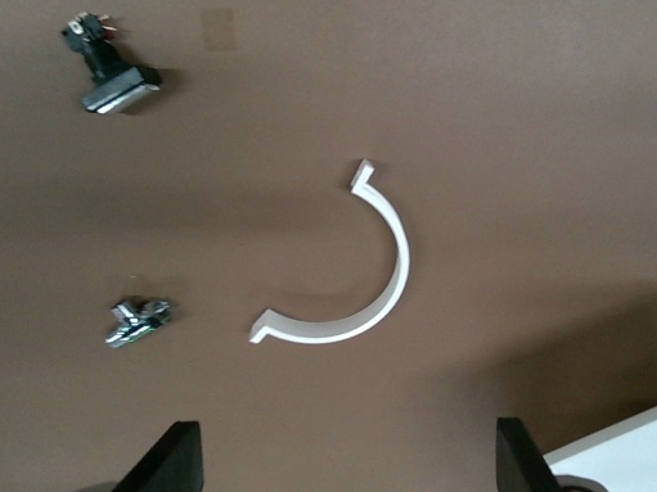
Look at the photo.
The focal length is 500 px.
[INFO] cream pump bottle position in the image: not in view
[INFO] pixel of the white curved strip: 388,293
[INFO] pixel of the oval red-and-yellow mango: oval red-and-yellow mango not visible
